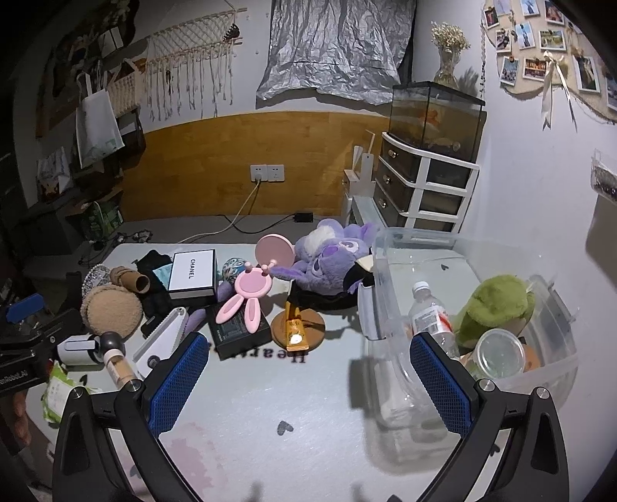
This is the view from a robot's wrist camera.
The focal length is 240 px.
(1) Which one is closer up, the spot at pixel (469, 292) or the spot at pixel (208, 167)?
Solution: the spot at pixel (469, 292)
(2) So how far away from us is the spot at pixel (274, 298) in this picture in centimetres?
Solution: 51.3 cm
(3) the spot at pixel (279, 192) further from lens than the spot at pixel (142, 321)
Yes or no?
Solution: yes
